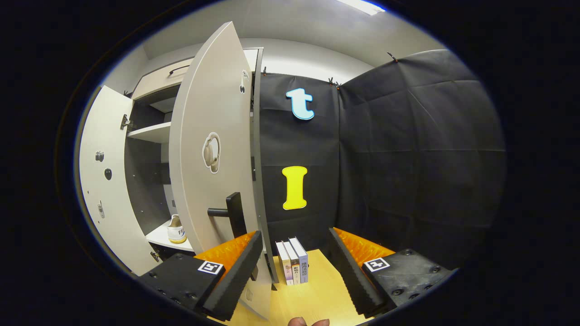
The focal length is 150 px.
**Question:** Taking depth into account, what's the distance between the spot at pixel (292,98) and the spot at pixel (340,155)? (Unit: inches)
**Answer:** 23.3 in

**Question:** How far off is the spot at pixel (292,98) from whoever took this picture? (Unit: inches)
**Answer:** 36.2 in

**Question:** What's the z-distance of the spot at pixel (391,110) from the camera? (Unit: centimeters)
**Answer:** 61.0 cm

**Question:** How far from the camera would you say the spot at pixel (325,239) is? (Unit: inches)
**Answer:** 41.4 in

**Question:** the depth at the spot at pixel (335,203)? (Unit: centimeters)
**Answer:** 105.5 cm

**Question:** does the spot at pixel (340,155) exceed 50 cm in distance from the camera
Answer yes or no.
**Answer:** yes

